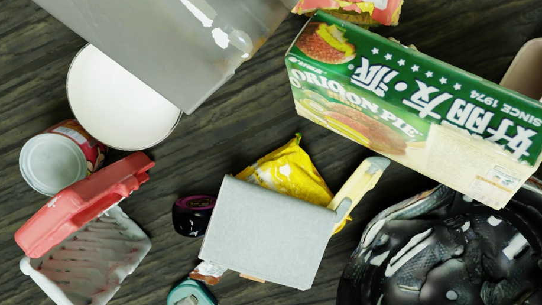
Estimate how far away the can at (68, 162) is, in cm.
57.3
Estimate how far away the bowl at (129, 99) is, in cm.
56.9
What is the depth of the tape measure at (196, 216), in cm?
62.2
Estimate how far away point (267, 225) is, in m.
0.581
